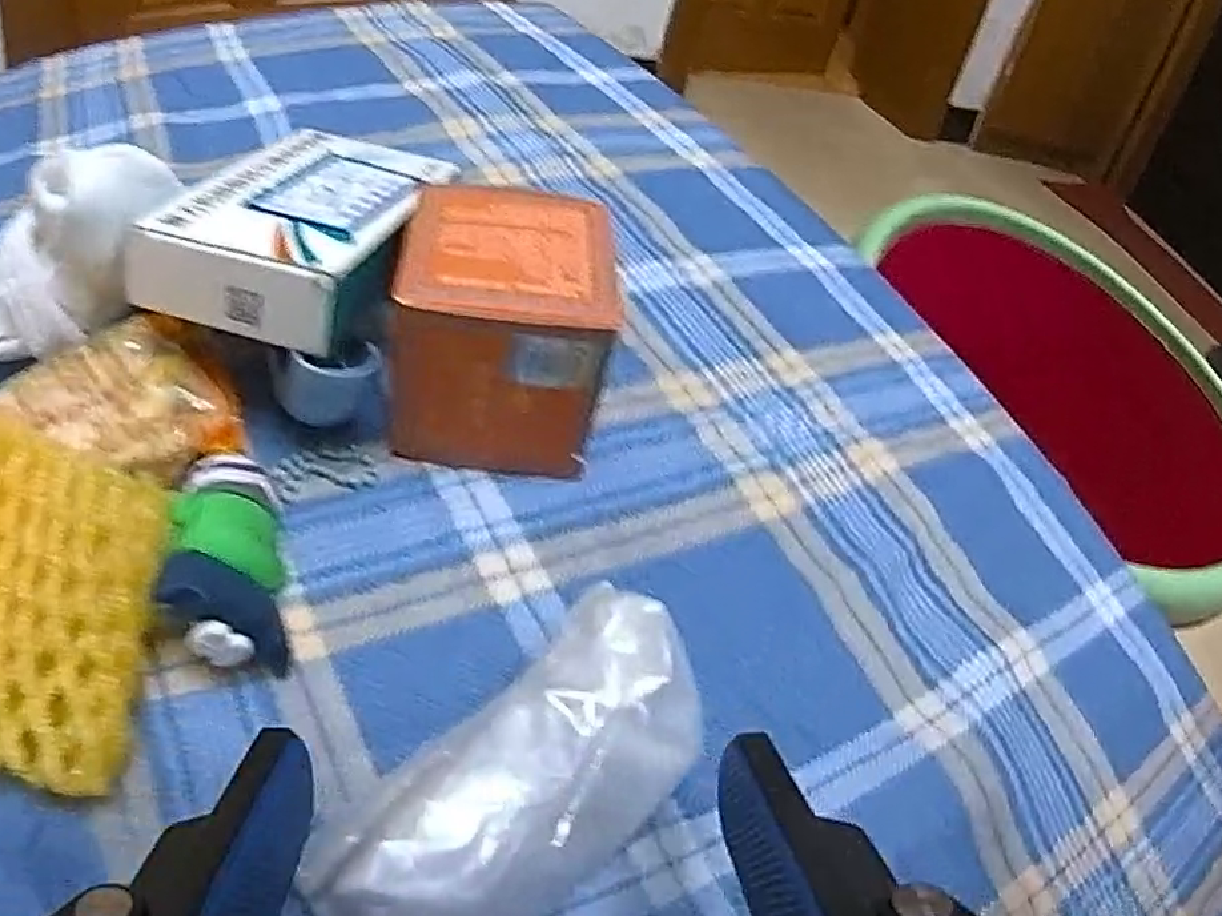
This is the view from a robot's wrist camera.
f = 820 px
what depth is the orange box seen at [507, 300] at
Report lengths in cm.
15.2 cm
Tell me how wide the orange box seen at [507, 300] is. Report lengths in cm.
4.3 cm
